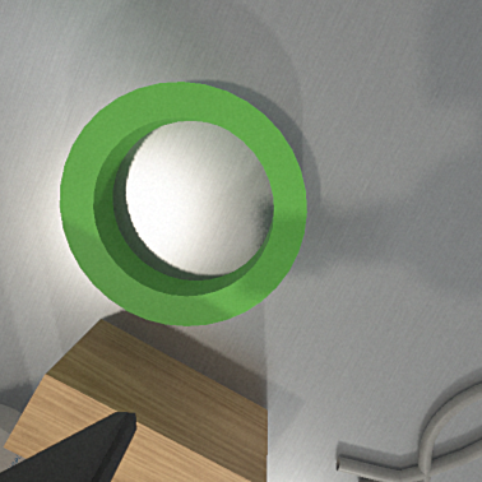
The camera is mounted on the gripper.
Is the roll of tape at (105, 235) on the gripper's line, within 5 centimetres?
no
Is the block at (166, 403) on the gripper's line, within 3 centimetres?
no
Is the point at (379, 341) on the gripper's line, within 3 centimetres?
no
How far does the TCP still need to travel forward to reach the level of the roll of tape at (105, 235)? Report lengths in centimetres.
about 9.6 centimetres
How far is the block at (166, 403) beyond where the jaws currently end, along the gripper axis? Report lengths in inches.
about 3.0 inches
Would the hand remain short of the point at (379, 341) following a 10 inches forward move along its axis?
no
